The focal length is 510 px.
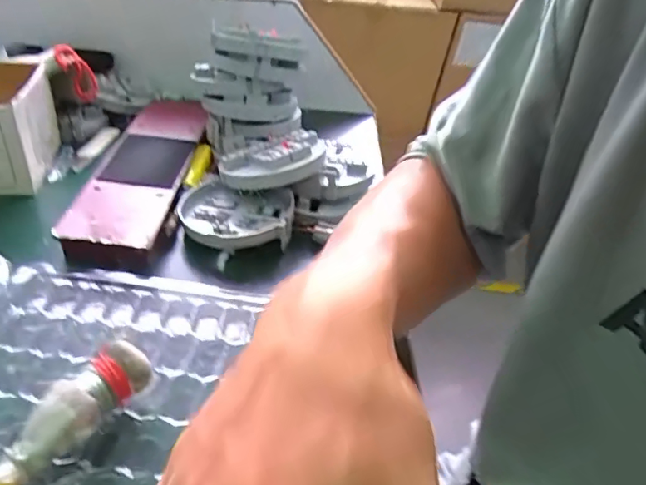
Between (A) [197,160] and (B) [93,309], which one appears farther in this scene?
(A) [197,160]

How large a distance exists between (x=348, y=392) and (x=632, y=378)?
0.167 metres

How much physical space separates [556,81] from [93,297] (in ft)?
1.084

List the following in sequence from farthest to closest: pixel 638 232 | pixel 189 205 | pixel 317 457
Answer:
pixel 189 205 > pixel 638 232 > pixel 317 457

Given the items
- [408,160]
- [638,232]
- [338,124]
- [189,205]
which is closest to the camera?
[638,232]

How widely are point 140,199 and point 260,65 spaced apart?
0.608ft

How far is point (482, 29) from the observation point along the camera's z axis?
1.460 meters

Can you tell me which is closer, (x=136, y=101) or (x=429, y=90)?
(x=136, y=101)

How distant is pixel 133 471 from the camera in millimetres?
281

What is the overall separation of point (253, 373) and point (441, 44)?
1428 mm

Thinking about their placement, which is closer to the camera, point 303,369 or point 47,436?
point 303,369

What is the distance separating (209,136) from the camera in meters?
0.574

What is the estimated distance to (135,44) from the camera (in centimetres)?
67.0

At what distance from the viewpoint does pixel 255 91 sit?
52.9 centimetres

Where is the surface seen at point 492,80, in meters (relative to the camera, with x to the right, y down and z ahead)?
(0.091, -0.089, 0.299)

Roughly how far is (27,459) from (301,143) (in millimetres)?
347

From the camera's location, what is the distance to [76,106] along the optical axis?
57.6 cm

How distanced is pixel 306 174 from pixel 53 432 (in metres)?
0.302

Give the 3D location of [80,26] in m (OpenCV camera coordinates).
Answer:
(-0.312, -0.277, 0.629)

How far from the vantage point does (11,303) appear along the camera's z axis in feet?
1.171

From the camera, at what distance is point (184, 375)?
0.335 meters

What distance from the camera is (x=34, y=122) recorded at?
0.481 metres

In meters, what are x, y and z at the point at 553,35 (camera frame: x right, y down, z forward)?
(0.104, -0.095, 0.255)
